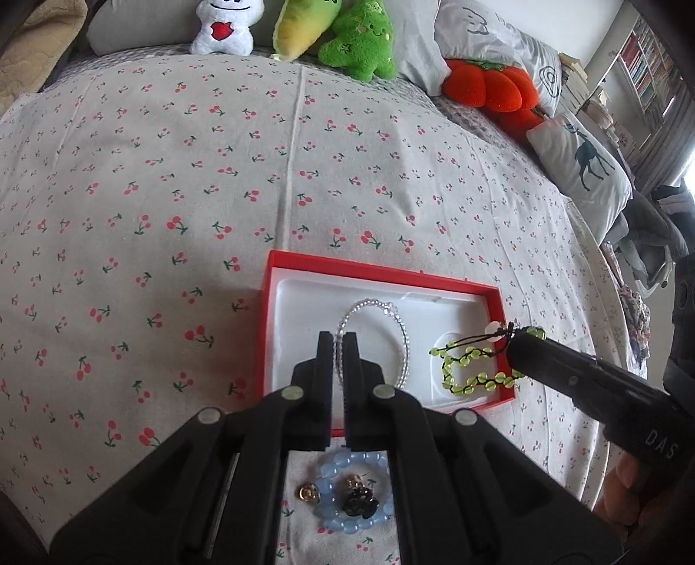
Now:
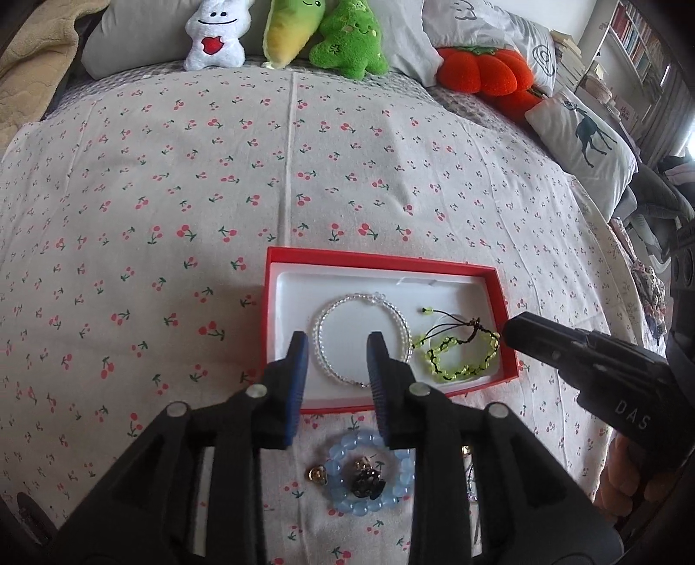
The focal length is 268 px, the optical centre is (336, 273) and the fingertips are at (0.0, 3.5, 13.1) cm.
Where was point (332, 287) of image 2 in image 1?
[333, 298]
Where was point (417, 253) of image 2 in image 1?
[418, 266]
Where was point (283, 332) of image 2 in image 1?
[281, 343]
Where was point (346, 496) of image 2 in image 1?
[337, 514]
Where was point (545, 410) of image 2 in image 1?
[532, 430]
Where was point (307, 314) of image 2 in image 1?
[308, 326]
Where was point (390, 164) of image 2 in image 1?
[395, 171]
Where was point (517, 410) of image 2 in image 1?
[506, 429]
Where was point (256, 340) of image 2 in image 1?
[249, 349]
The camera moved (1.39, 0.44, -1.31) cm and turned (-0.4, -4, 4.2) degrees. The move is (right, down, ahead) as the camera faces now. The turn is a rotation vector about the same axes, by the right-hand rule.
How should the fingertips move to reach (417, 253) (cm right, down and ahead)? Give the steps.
Match in image 1: (418, 266)
Lens distortion: small
Corrected for the turn = (418, 266) rotated by (0.4, 4, -4.2) degrees = (438, 257)
Shift in x = 438 - 417 = 21 px
Pixels from centre = 438 - 336 = 102 px
Depth = (focal length * move right - pixels from centre * move ahead) / shift = (268 * 1.39 - 102 * (-1.31)) / 21 = (372.52 - (-133.62)) / 21 = 506.14 / 21 = 24.1 cm
Right of the camera ≈ 7.6 cm
Down from the camera ≈ -1.9 cm
From the fingertips = (right, down, depth) - fingertips = (7.6, -1.9, 24.1) - (0.0, 3.5, 13.1) = (7.6, -5.4, 11.0) cm
Would the fingertips close on that exact spot? no
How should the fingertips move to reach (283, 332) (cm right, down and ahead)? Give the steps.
Match in image 1: (281, 343)
Lens distortion: small
Corrected for the turn = (281, 343) rotated by (0.4, 4, -4.2) degrees = (305, 343)
Shift in x = 305 - 283 = 22 px
Pixels from centre = 305 - 336 = -31 px
Depth = (focal length * move right - pixels from centre * move ahead) / shift = (268 * 1.39 - (-31) * (-1.31)) / 22 = (372.52 - 40.61) / 22 = 331.91 / 22 = 15.1 cm
Right of the camera = (x - centre x) * depth / focal length = (283 - 336) * 15.1 / 268 = -3.0 cm
Down from the camera = (y - centre y) * depth / focal length = (332 - 273) * 15.1 / 268 = 3.3 cm
From the fingertips = (right, down, depth) - fingertips = (-3.0, 3.3, 15.1) - (0.0, 3.5, 13.1) = (-3.0, -0.2, 2.0) cm
Would the fingertips close on that exact spot? no
